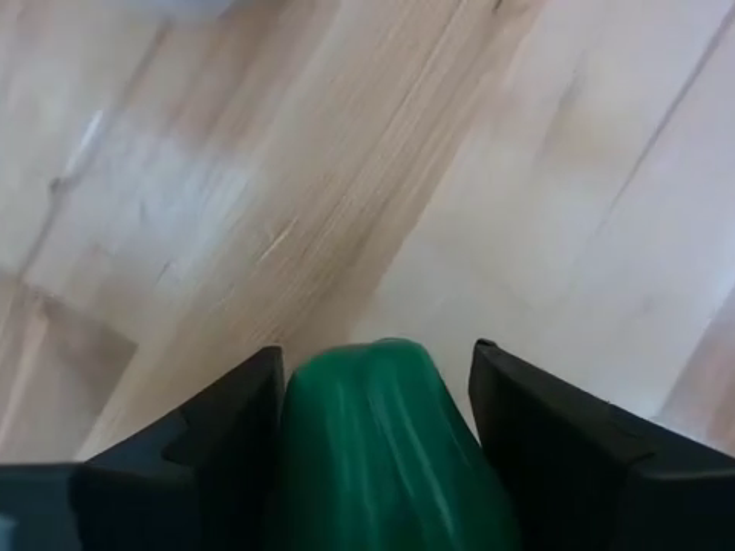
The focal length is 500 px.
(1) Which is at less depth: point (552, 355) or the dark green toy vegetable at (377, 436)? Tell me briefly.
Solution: The dark green toy vegetable at (377, 436).
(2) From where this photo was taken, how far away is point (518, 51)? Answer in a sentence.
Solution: Its depth is about 12.8 cm.
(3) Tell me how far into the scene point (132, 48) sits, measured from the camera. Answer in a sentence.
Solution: It's roughly 11.2 cm from the lens.
